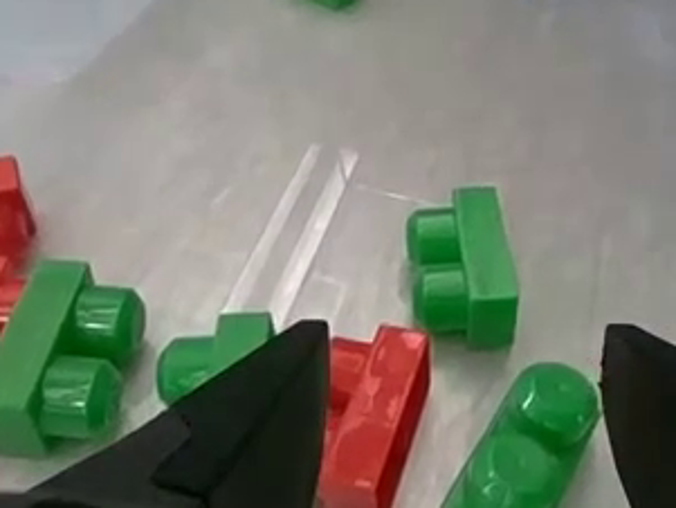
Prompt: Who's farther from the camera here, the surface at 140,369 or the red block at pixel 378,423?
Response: The surface at 140,369

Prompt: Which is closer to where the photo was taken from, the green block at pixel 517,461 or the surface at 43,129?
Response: The green block at pixel 517,461

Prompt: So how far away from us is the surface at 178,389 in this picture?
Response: About 255 mm

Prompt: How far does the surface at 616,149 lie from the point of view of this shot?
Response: About 391 mm

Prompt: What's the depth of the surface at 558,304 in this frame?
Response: About 313 mm

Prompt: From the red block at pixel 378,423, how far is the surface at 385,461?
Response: About 13 mm

